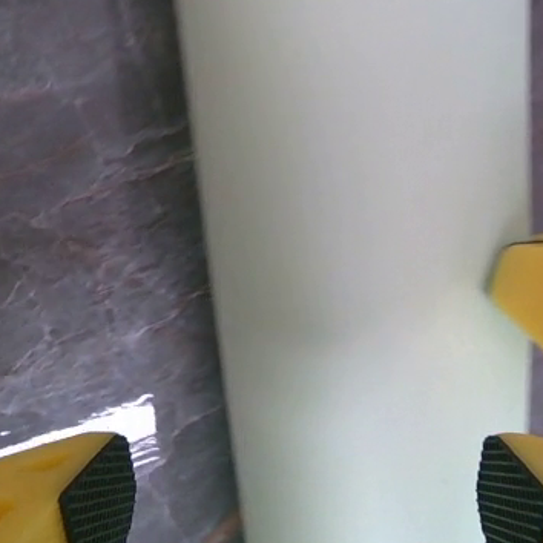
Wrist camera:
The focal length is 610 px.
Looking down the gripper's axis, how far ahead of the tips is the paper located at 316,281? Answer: The remaining forward travel before the fingers are even with the paper located at 316,281 is 49 millimeters.
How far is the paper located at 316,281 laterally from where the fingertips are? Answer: I need to move sideways to line up with the paper located at 316,281, and the move is 2 millimeters right.
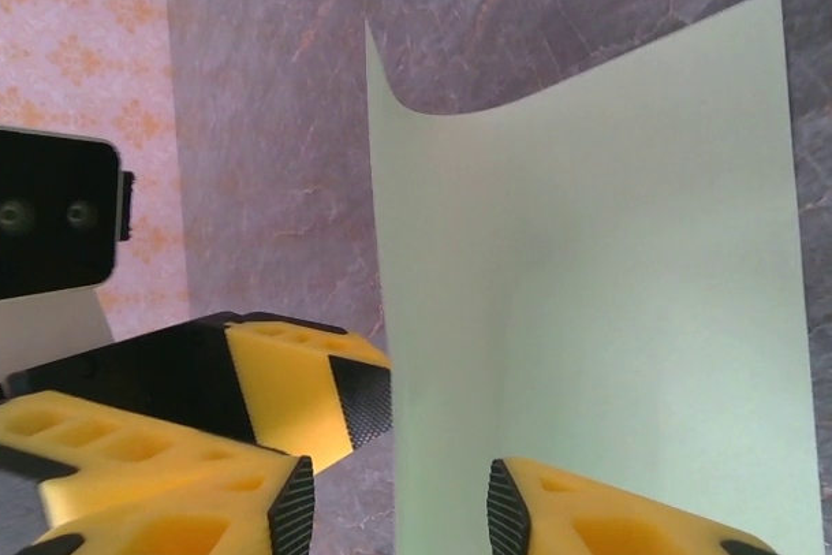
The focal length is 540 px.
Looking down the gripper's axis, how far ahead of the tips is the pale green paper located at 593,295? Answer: The remaining forward travel before the fingers are even with the pale green paper located at 593,295 is 64 millimeters.
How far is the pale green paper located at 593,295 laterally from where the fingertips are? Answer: I need to move sideways to line up with the pale green paper located at 593,295, and the move is 54 millimeters right.
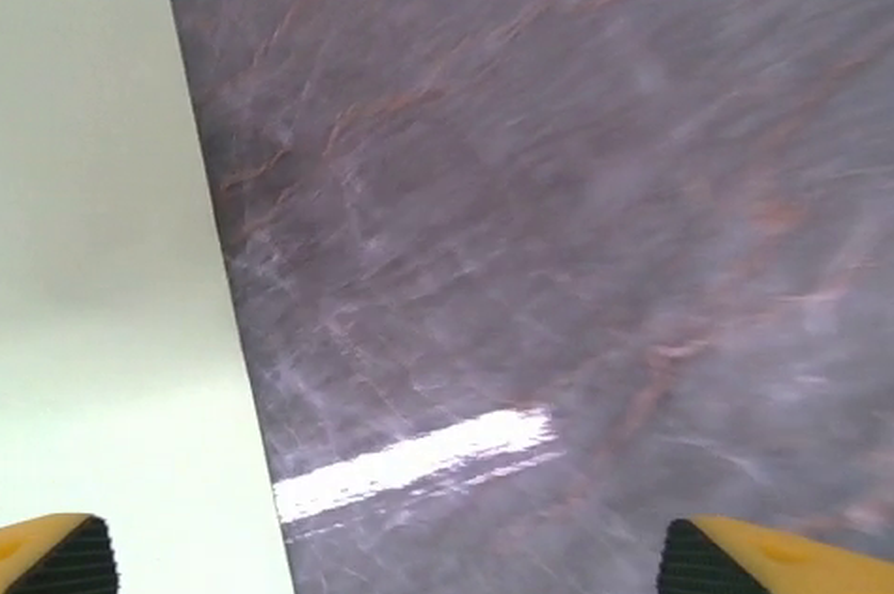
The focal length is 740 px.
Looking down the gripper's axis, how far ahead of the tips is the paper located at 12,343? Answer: The remaining forward travel before the fingers are even with the paper located at 12,343 is 66 millimeters.
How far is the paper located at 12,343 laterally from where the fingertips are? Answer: I need to move sideways to line up with the paper located at 12,343, and the move is 81 millimeters left.
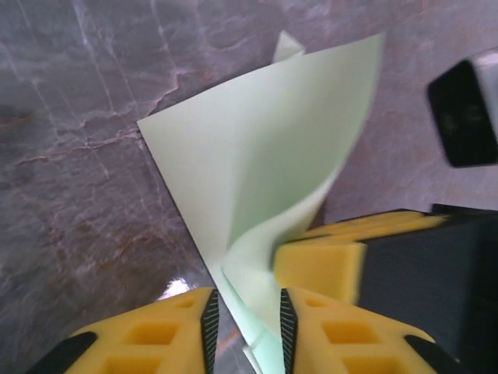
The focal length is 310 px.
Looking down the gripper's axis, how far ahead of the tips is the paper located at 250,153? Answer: The remaining forward travel before the fingers are even with the paper located at 250,153 is 40 millimeters.
